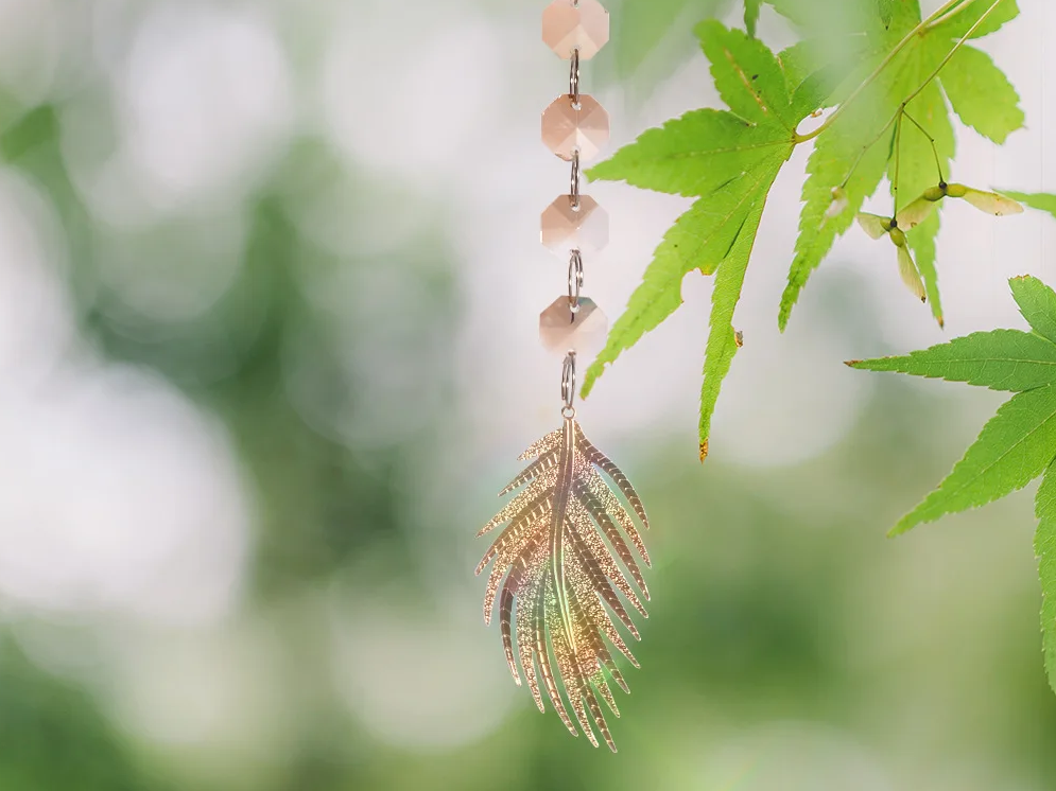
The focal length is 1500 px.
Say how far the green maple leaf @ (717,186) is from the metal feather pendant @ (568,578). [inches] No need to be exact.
4 inches
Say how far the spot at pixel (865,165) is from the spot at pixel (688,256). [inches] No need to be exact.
2 inches
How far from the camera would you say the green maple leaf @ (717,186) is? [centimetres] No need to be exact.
28 centimetres
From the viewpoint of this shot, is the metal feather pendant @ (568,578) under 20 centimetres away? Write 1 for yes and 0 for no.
0
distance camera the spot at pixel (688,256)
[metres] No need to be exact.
0.28 metres
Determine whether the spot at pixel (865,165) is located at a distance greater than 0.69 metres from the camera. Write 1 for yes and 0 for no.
0
